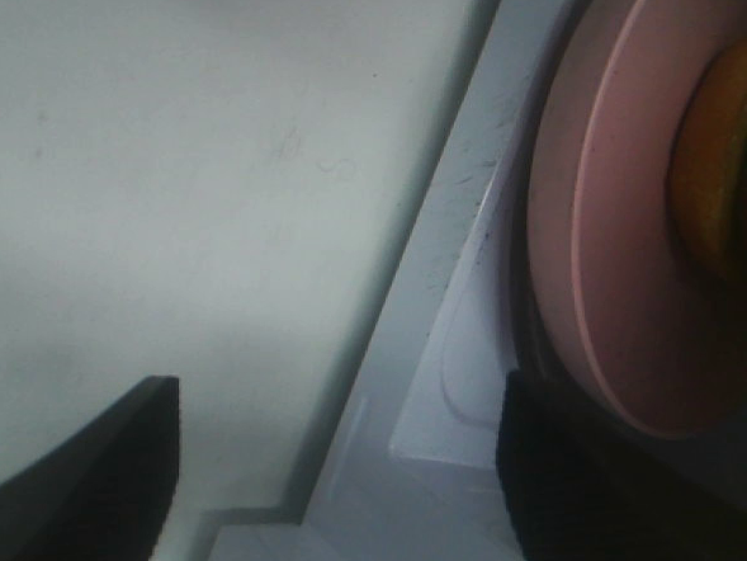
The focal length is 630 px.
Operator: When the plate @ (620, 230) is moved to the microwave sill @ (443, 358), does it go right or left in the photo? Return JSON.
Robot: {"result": "left"}
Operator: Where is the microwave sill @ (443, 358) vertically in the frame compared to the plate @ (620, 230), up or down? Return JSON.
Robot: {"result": "down"}
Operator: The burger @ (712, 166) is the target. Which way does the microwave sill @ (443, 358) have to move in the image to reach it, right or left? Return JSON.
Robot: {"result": "right"}
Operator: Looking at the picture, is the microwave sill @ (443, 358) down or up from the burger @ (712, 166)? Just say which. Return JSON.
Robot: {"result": "down"}
